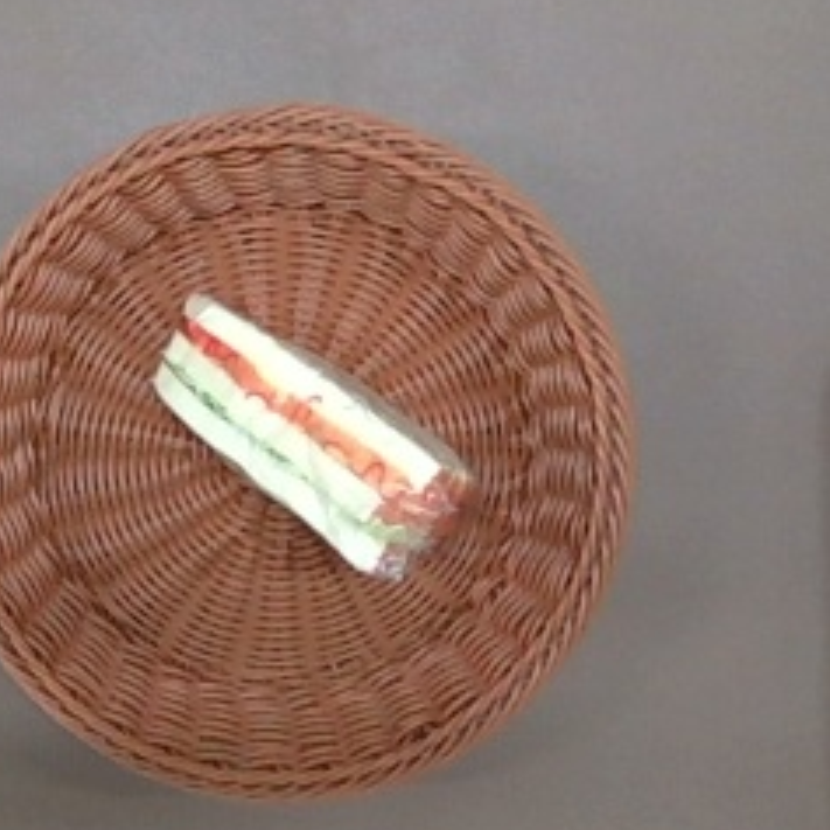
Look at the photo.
If your backpack had only a little room left, which would be harder to squeeze in: the sandwich or the basket near (54, 530)?
the basket
Is it false that the basket near (54, 530) is bigger than the sandwich in real life?
no
